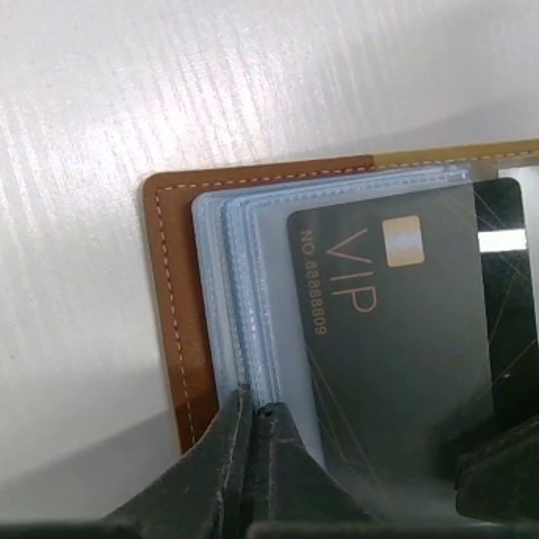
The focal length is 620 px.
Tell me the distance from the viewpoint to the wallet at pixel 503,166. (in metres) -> roughly 0.146 m
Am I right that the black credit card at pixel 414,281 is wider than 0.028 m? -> yes
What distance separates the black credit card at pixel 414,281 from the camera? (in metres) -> roughly 0.146 m
